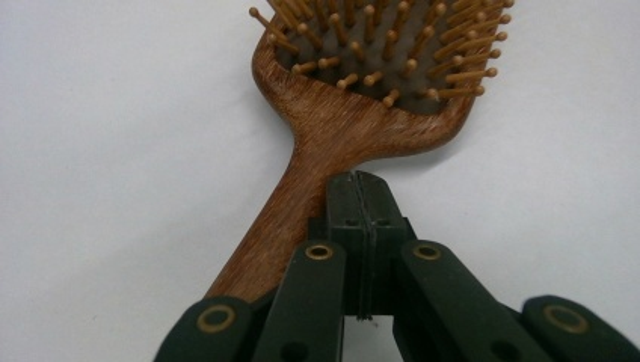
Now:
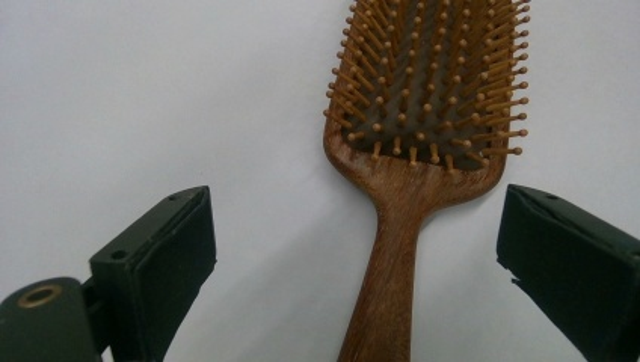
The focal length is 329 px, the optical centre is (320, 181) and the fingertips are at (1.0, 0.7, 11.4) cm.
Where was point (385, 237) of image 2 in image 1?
[293, 174]
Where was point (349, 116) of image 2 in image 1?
[287, 31]
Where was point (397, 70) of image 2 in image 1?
out of view
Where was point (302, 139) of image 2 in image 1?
[239, 62]
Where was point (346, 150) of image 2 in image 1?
[274, 67]
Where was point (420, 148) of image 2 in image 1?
[361, 76]
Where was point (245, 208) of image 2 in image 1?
[150, 125]
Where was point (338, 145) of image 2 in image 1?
[267, 61]
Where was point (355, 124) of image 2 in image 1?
[291, 37]
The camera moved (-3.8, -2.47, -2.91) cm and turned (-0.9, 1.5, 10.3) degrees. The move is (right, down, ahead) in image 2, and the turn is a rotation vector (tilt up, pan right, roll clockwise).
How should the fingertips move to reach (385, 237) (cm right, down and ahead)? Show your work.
In image 1: (293, 174)
Lens distortion: small
Corrected for the turn = (293, 174) rotated by (0.9, -1.5, -10.3) degrees = (283, 175)
Parallax in x = 283 − 385 = -102 px
Pixels from centre = 283 − 320 = -37 px
Depth = (focal length × move right − pixels from centre × move ahead) ÷ parallax = (329 × (-3.8) − (-37) × (-2.91)) ÷ (-102) = (-1250.2 − 107.67) ÷ (-102) = -1357.87 ÷ (-102) = 13.3 cm
Right of the camera = (x − centre x) × depth ÷ focal length = (385 − 320) × 13.3 ÷ 329 = 2.6 cm
Down from the camera = (y − centre y) × depth ÷ focal length = (237 − 181) × 13.3 ÷ 329 = 2.3 cm
From the fingertips = (right, down, depth) − fingertips = (2.6, 2.3, 13.3) − (1.0, 0.7, 11.4) = (1.6, 1.6, 1.9) cm
Would closing now pinch that exact spot? no
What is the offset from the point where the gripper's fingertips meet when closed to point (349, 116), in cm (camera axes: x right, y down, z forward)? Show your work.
In image 1: (287, 31)
Lens distortion: small
Corrected for the turn = (287, 31) rotated by (0.9, -1.5, -10.3) degrees = (251, 33)
Parallax in x = 251 − 349 = -98 px
Pixels from centre = 251 − 320 = -69 px
Depth = (focal length × move right − pixels from centre × move ahead) ÷ parallax = (329 × (-3.8) − (-69) × (-2.91)) ÷ (-98) = (-1250.2 − 200.79) ÷ (-98) = -1450.99 ÷ (-98) = 14.8 cm
Right of the camera = (x − centre x) × depth ÷ focal length = (349 − 320) × 14.8 ÷ 329 = 1.3 cm
Down from the camera = (y − centre y) × depth ÷ focal length = (116 − 181) × 14.8 ÷ 329 = -2.9 cm
From the fingertips = (right, down, depth) − fingertips = (1.3, -2.9, 14.8) − (1.0, 0.7, 11.4) = (0.3, -3.6, 3.4) cm
Would closing now pinch that exact spot? no
